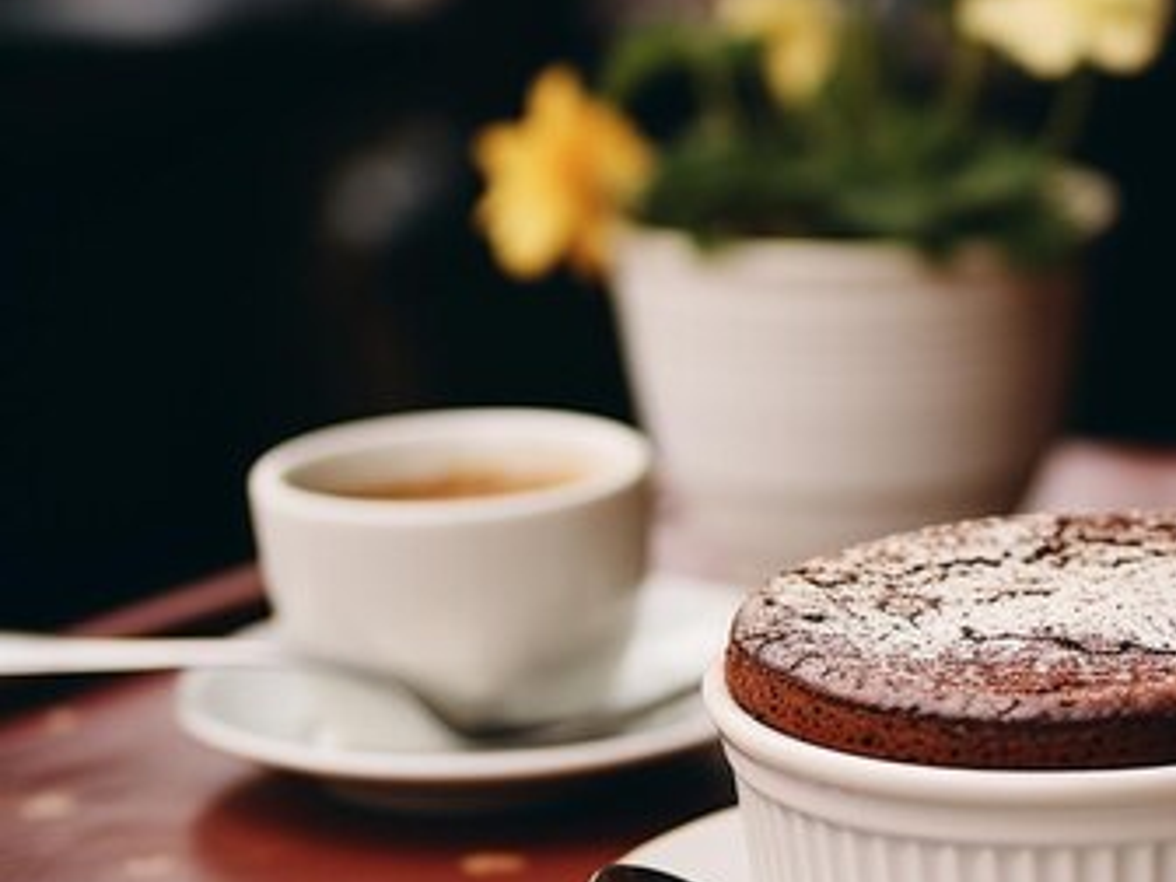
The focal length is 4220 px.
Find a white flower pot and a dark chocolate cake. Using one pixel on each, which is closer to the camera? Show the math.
White flower pot: pixel (838, 386), depth ≈ 86.3 cm
Dark chocolate cake: pixel (1090, 642), depth ≈ 59.5 cm
Comparison: 59.5 < 86.3
Closer: dark chocolate cake
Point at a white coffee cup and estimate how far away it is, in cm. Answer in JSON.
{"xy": [460, 551], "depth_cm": 74.4}
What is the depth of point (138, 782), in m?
0.771
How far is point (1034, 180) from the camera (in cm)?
87.9
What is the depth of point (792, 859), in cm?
58.9
